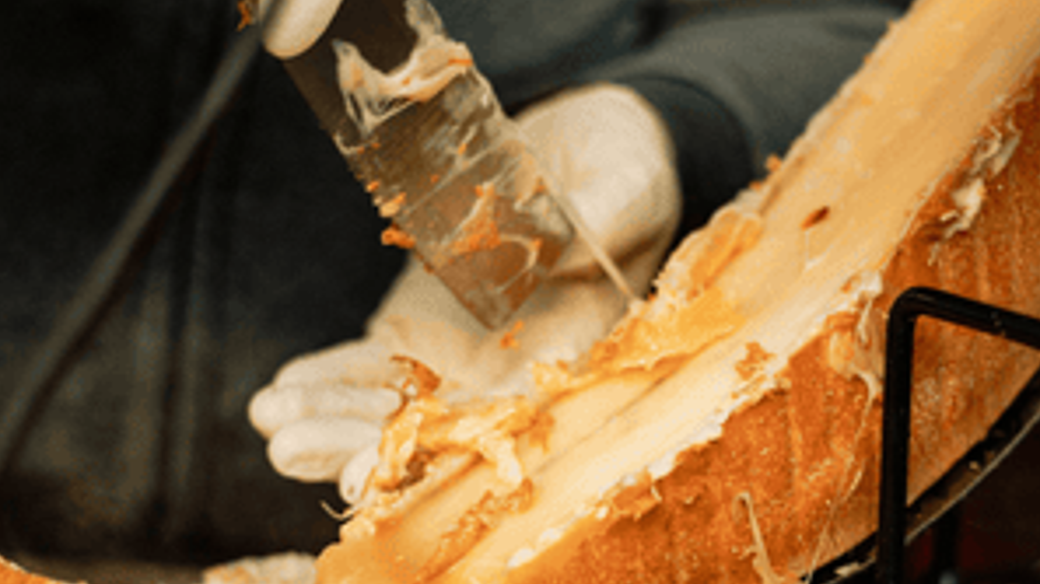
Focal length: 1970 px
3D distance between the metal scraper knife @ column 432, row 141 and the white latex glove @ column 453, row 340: 0.138 m
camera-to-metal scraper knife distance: 0.578 m
